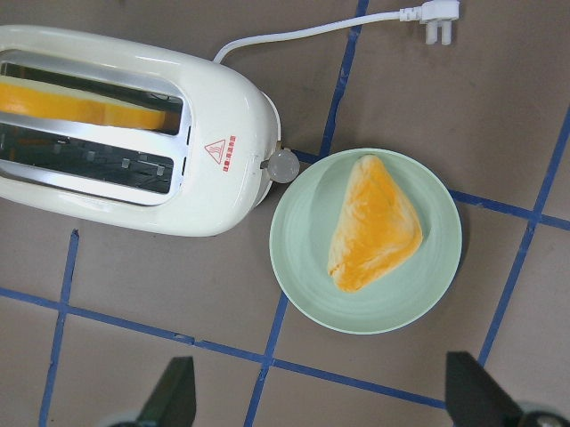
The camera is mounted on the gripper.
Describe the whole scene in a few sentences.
A white toaster lies at the upper left with a yellow-orange piece in one of its two slots and its cord running to a plug at the top. To its right, a pale green plate holds a soft-looking, roughly triangular piece coloured orange and white. Everything rests on brownish tiles with blue grout lines, and dark gripper parts show at the bottom edge.
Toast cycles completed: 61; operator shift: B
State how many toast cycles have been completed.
61 toast cycles
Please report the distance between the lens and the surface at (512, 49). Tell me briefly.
I'd say 414 millimeters.
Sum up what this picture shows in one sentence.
A white toaster with a yellow-orange piece in one slot sits beside a pale green plate holding an orange and white piece, on a brown tiled surface.
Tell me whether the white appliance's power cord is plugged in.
The plug is lying loose on the tiled surface, so it is not plugged in.
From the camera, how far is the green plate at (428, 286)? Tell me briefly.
Around 446 millimeters.
